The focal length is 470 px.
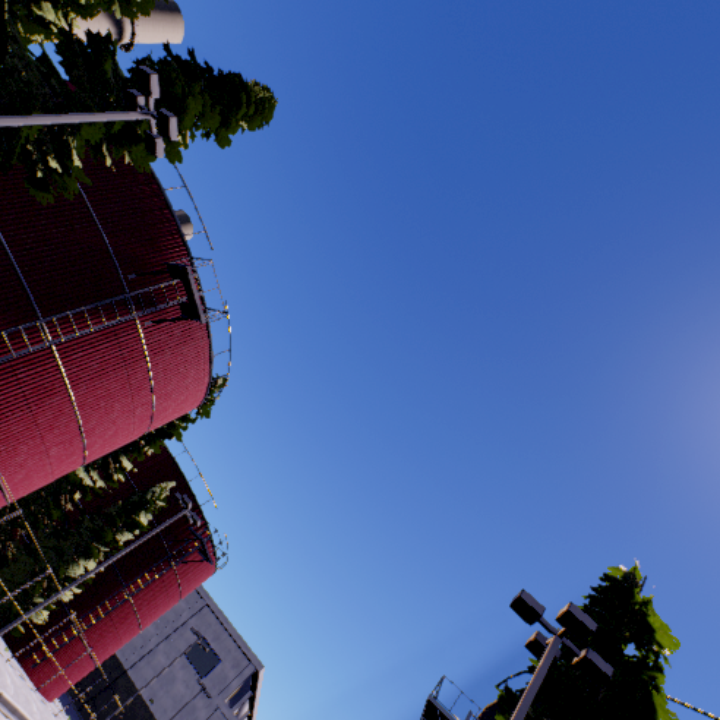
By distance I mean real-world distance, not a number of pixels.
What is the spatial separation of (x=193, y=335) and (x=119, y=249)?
494 cm

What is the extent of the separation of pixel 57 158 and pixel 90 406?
972 centimetres

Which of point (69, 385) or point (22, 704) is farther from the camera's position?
point (22, 704)

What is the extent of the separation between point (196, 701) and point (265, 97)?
61963 millimetres

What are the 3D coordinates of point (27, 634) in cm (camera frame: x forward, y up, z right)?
(2927, -1584, -1922)

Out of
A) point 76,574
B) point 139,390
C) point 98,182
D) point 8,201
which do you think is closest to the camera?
point 8,201

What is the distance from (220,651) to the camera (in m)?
58.8

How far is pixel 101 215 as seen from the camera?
1896cm

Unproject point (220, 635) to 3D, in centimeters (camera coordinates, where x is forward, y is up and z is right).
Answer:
(5998, -3351, -1681)

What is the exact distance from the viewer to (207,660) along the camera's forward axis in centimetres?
5804

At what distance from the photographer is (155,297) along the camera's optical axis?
67.2ft

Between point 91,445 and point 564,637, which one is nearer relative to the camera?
point 564,637

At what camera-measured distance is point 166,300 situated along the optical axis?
2083 cm

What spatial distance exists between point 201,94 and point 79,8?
5460 mm

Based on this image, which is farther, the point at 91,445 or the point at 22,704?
the point at 22,704

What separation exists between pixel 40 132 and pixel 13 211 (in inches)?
171

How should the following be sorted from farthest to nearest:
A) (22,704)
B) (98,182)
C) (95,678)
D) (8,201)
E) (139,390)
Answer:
(95,678)
(22,704)
(139,390)
(98,182)
(8,201)

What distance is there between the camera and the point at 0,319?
1696 cm

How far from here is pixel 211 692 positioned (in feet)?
183

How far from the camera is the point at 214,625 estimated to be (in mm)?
60691

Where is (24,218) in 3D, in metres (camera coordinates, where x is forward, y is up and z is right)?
(17.40, 5.13, -11.94)

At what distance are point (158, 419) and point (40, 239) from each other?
413 inches

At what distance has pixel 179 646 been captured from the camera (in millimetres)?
58581
